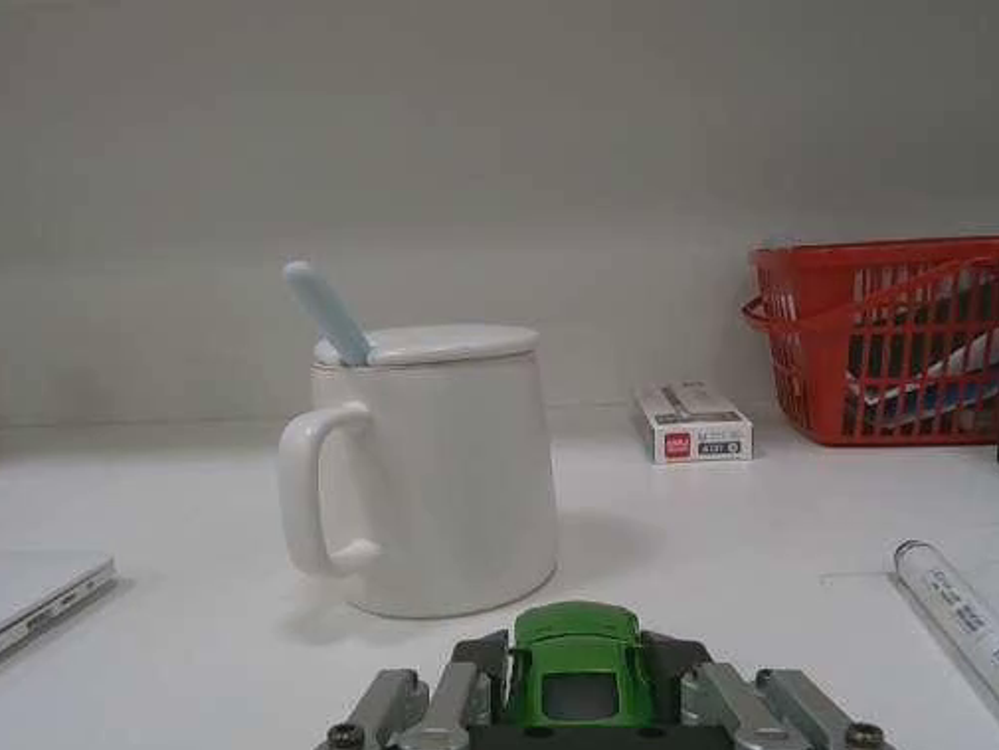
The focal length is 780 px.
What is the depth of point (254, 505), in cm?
41.5
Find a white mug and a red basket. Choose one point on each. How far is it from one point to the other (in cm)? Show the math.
White mug: at (440, 424), depth: about 25.8 cm
Red basket: at (889, 331), depth: about 42.9 cm
Gap across the image: about 23.6 cm
Depth gap = 42.9 - 25.8 = 17.1 cm
Total distance = sqrt(gap across the image^2 + depth gap^2) = sqrt(23.6^2 + 17.1^2) = 29.1 cm
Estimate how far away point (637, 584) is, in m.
0.295
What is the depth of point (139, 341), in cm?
65.8
